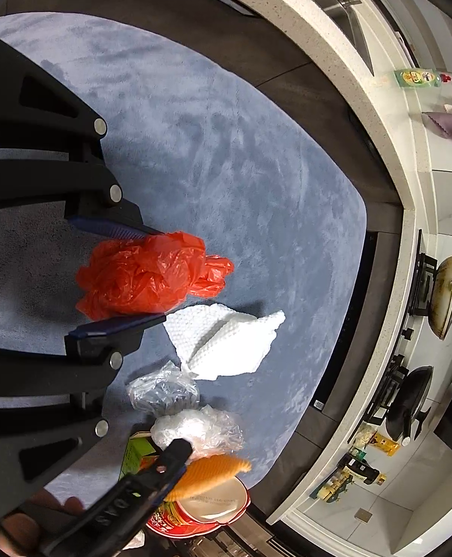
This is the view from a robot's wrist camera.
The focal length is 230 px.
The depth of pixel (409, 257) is 47.9 centimeters.
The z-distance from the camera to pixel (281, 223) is 23.1 centimeters.
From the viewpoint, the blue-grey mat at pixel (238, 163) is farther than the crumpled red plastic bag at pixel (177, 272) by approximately 8.2 centimeters.
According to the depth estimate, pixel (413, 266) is 52.9 centimeters from the camera.
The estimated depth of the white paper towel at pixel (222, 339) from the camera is 18.6 centimeters.
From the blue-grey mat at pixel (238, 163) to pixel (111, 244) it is 13.5 centimeters.
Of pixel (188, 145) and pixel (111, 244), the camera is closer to pixel (111, 244).
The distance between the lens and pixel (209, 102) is 15.5 centimeters.
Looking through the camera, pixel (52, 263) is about 12.0 centimeters away.
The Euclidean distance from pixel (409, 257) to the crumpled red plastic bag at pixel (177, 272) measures 64.5 centimeters.
